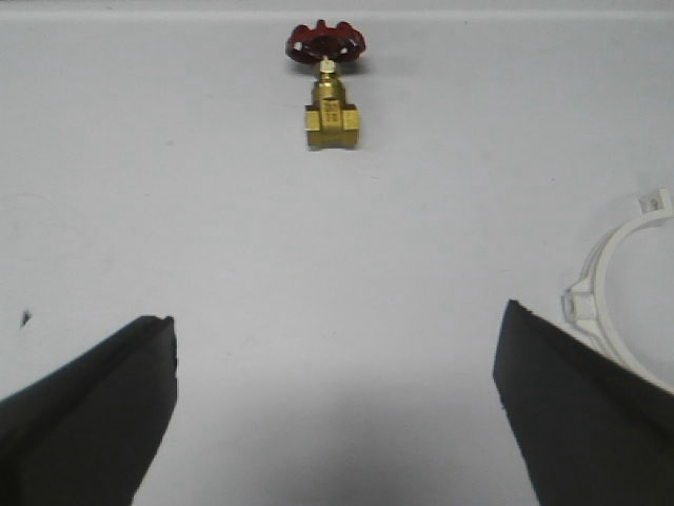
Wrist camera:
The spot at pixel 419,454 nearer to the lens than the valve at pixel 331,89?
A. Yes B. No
A
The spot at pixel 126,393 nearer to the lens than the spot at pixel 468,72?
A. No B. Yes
B
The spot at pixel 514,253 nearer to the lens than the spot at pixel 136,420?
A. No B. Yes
A
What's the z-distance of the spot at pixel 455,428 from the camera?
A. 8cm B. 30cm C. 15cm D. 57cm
B
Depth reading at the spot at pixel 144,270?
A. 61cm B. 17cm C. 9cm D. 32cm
D
